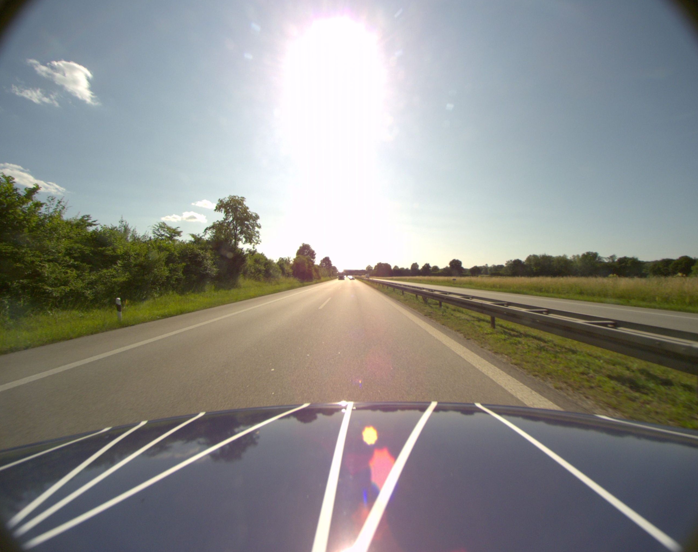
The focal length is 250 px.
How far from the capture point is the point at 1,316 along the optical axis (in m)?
8.58

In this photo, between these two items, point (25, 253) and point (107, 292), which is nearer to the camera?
point (25, 253)

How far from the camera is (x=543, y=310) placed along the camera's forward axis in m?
11.1

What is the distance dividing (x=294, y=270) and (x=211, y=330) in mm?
50262

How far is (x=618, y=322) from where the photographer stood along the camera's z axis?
839 centimetres

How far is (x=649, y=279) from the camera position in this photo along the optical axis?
724 inches

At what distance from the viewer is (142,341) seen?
698 cm

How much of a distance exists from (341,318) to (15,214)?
1302 centimetres

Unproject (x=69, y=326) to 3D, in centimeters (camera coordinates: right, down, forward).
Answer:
(-1044, 186, 923)

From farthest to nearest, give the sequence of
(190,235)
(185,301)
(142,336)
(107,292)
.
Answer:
(190,235) > (185,301) > (107,292) > (142,336)

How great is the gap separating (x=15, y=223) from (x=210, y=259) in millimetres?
11465

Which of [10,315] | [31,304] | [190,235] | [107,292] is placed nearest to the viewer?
[10,315]

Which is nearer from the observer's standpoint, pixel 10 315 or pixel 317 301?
pixel 10 315

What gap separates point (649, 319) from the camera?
30.6 ft

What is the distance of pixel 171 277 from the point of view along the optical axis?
55.4ft

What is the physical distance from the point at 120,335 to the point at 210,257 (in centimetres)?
1608

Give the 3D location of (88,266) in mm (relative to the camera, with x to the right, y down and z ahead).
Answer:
(-13201, -458, 12575)

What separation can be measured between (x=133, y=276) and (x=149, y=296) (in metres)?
1.40

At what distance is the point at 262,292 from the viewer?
25.1 meters

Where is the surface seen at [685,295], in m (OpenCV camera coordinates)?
(20.14, 1.15, 14.71)

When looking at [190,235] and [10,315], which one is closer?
[10,315]

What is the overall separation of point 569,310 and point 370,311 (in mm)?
9262

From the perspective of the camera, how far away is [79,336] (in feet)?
23.9
